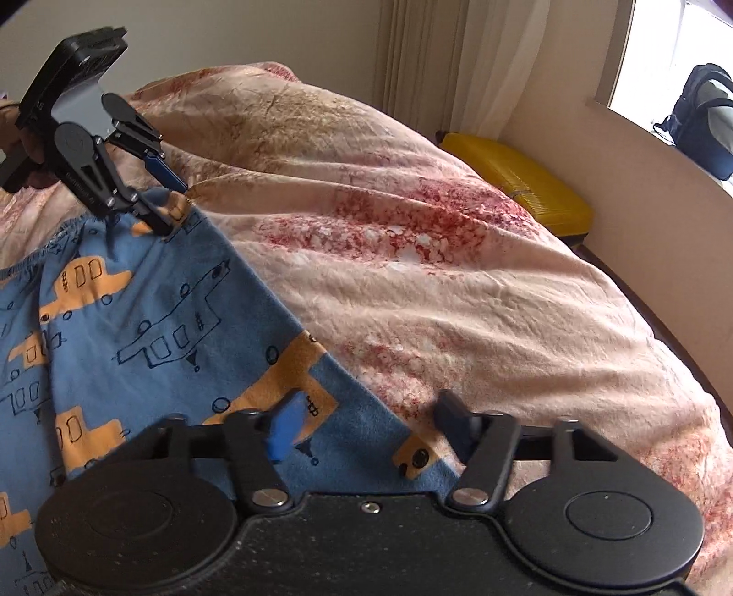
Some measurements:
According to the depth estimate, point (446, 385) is 16.0 centimetres from the camera.
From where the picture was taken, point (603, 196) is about 105.2 centimetres away.
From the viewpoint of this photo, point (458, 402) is 11.8 centimetres away.
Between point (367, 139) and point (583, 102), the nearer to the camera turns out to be point (367, 139).
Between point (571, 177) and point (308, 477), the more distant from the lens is point (571, 177).
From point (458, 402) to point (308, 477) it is 7.3 centimetres.
